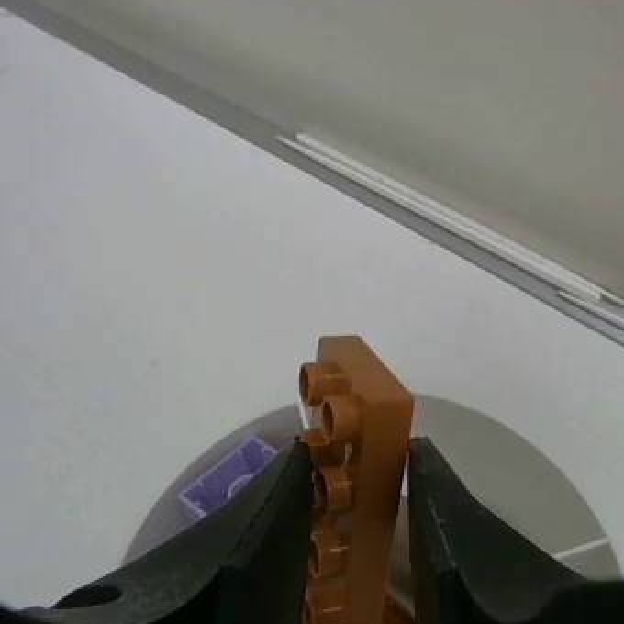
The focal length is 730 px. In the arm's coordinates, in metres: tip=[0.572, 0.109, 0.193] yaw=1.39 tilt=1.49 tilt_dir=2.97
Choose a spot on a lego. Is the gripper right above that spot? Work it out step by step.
Lego: at (358, 445)
Where the gripper would land: (360, 456)
Gap right in the image ≈ 0.001 m
Gap up in the image ≈ -0.006 m
Image right, in the arm's axes = (cos(yaw), sin(yaw)) = (cos(1.39), sin(1.39)) = (0.180, 0.984)
Image up, in the arm's axes = (-sin(yaw), cos(yaw)) = (-0.984, 0.180)
Move = gap right × image right + gap up × image up = 0.001 × (0.180, 0.984) + (-0.006) × (-0.984, 0.180) = (0.006, 0.000) m
New position = tip + move = (0.572, 0.109) + (0.006, 0.000) = (0.578, 0.109) m
Length of the move = √(0.006² + 0.000²) = 0.006 m
Lined up (within 0.02 m)? 0.006 < 0.02, so yes
